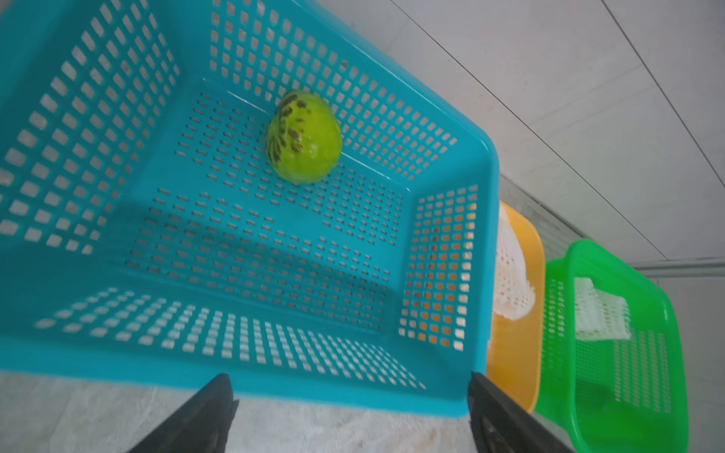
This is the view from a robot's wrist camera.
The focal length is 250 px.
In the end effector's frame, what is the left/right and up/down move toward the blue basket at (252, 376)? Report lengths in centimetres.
It's 5.5 centimetres left and 3.9 centimetres down.
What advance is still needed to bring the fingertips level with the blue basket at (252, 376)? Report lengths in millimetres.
Around 31 millimetres to go.
